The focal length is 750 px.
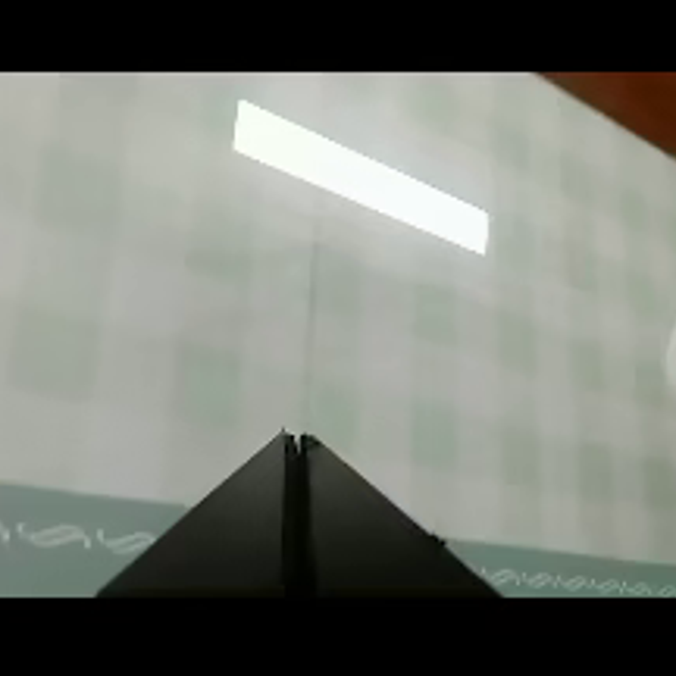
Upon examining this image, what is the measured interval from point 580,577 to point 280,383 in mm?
255

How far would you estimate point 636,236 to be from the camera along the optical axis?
63.8 centimetres

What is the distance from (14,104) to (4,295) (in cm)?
9.3

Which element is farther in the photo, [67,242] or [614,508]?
[614,508]

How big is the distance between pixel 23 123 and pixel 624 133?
514 mm

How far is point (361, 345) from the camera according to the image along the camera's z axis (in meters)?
0.441

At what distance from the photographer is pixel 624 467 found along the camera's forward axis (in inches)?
21.93

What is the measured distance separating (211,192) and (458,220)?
0.611ft

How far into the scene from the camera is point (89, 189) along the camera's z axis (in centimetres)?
36.3

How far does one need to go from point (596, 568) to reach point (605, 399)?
0.405 ft

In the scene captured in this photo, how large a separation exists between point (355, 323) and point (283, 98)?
140mm

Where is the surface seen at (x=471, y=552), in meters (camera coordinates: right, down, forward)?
(0.080, 0.129, 0.455)

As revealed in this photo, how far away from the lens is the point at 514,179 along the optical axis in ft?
1.838

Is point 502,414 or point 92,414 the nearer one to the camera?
point 92,414

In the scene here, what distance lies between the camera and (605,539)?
0.526m

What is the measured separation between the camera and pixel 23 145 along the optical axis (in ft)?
1.141

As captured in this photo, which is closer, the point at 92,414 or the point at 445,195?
the point at 92,414

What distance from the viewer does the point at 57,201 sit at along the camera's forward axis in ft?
1.155

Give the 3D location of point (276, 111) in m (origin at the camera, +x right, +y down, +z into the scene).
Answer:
(-0.036, -0.133, 0.441)

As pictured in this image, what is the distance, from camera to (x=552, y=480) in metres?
0.510

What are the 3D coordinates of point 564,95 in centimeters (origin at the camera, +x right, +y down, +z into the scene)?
(18.6, -19.9, 62.7)
